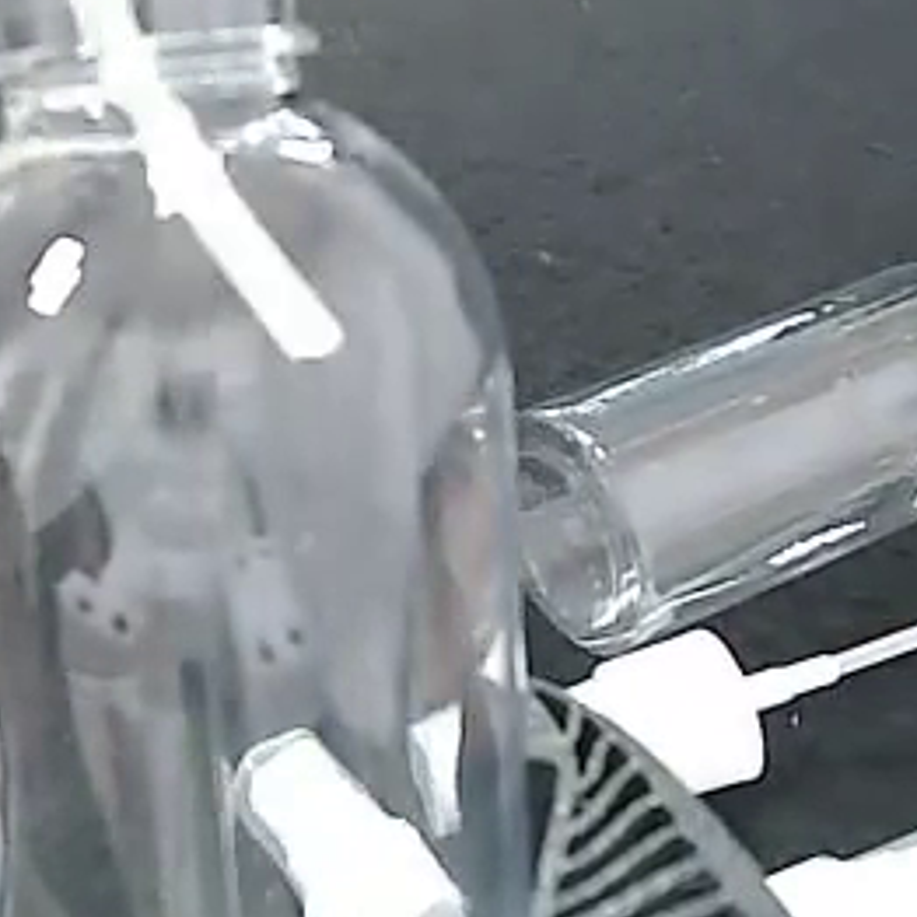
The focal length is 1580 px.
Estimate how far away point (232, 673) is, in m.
0.132
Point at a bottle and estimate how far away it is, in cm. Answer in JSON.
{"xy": [771, 449], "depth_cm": 25.0}
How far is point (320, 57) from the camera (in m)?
0.396
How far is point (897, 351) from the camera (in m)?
0.257
